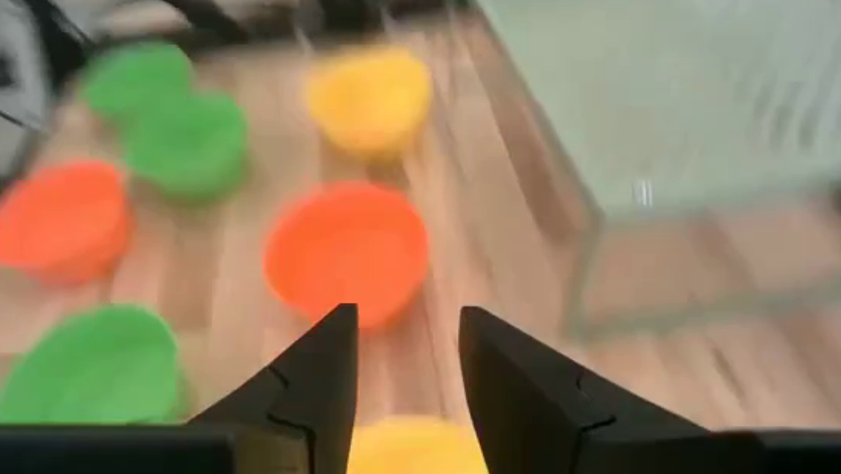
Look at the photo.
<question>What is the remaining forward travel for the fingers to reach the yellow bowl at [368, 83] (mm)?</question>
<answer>Something like 445 mm.</answer>
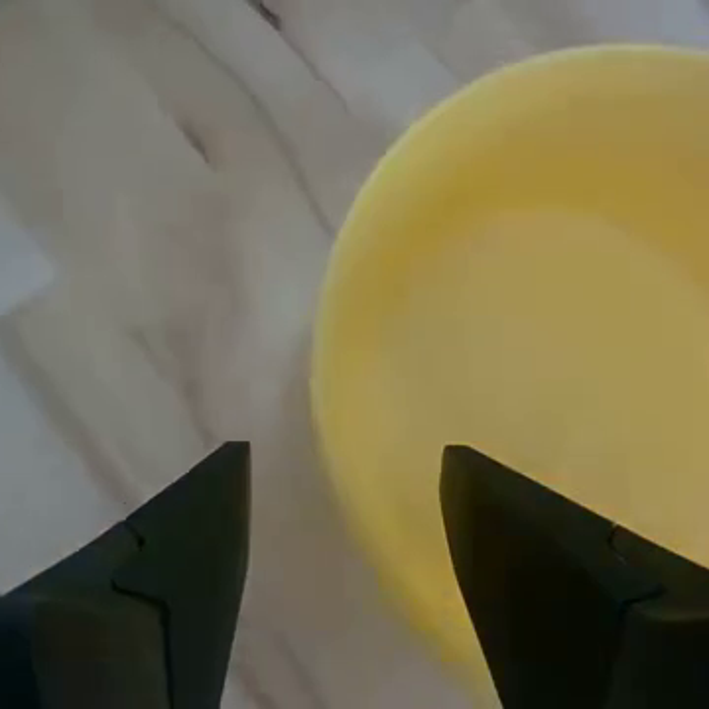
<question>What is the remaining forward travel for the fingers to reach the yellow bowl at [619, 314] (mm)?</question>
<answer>Something like 50 mm.</answer>
